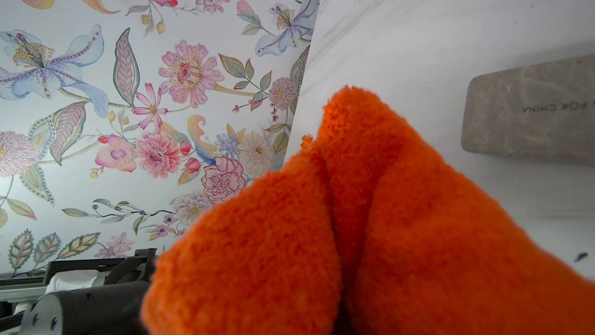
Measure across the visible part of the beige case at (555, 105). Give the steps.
Actual size ≈ 6.7 cm
Opposite edges: (555, 60), (555, 161)
Size in the image = 161 - 60 = 101 px
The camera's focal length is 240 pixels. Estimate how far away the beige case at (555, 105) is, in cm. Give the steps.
Depth = focal length · actual size / size in the image = 240 · 6.7 / 101 = 15.9 cm
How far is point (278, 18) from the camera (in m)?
0.665
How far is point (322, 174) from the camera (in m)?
0.074
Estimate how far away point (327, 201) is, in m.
0.072
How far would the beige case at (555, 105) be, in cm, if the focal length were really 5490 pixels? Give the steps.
Depth = focal length · actual size / size in the image = 5490 · 6.7 / 101 = 364.2 cm
